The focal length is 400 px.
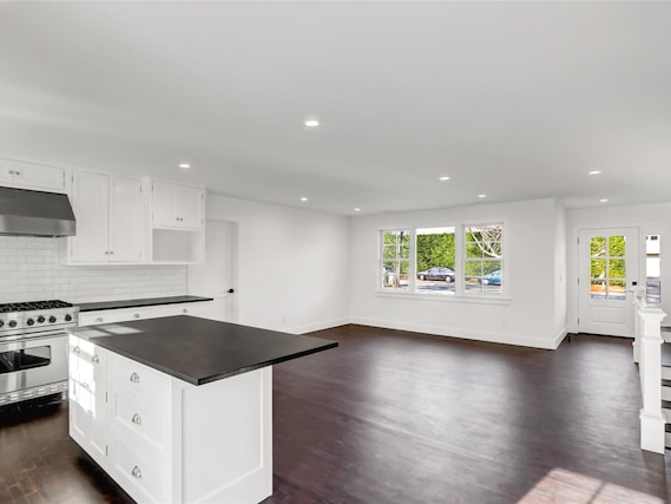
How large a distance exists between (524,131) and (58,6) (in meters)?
2.98

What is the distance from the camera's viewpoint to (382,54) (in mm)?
1956

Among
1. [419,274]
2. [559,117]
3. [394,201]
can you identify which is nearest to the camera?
[559,117]

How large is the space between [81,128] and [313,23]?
2265 millimetres

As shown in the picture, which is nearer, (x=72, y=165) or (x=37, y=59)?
(x=37, y=59)

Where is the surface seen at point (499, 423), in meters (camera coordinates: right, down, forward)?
(1.41, 1.47, 3.49)

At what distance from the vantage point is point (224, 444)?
216 centimetres

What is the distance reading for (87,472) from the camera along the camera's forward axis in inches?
104

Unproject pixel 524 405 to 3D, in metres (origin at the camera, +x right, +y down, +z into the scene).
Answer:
(1.82, 1.48, 3.93)

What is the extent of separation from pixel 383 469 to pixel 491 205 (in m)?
5.39

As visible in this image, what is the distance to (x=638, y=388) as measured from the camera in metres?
4.48

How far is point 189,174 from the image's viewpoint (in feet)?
15.0

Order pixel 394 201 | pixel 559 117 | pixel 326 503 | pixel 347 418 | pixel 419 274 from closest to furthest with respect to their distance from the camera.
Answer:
pixel 326 503 → pixel 559 117 → pixel 347 418 → pixel 394 201 → pixel 419 274

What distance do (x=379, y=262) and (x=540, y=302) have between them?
313 cm

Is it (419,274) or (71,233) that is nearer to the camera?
(71,233)

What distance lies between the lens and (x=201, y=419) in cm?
207

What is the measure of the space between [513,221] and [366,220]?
9.72 feet

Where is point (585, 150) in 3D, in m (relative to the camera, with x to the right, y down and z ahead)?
(2.24, -0.91, 3.66)

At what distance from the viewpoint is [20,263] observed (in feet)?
13.5

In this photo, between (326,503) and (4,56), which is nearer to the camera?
(4,56)

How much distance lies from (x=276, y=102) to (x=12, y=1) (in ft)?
4.35

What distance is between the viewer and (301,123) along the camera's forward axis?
2.91 meters

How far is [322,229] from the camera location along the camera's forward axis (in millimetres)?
8113
